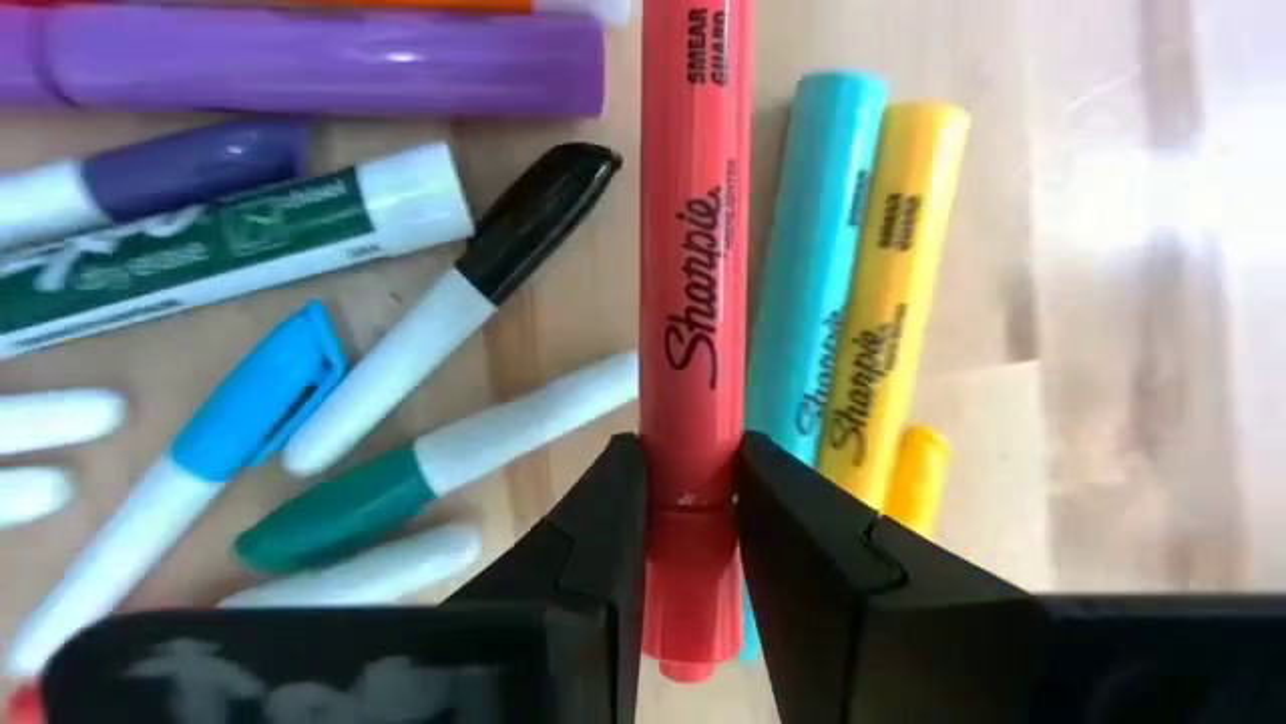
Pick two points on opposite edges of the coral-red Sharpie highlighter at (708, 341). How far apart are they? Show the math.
Physical size: about 1.6 cm
Edge pixels: (640, 341), (746, 342)
Size in pixels = sqrt((746 - 640)^2 + (342 - 341)^2) = 106 px
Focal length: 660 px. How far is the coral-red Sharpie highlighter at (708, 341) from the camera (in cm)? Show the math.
Depth = focal length * physical size / size in pixels = 660 * 1.6 / 106 = 10.0 cm
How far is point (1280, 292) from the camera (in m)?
0.170
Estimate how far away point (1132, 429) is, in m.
0.166
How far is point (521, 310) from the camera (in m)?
0.137
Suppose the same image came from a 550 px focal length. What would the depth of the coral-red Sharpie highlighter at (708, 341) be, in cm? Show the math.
Depth = focal length * physical size / size in pixels = 550 * 1.6 / 106 = 8.3 cm
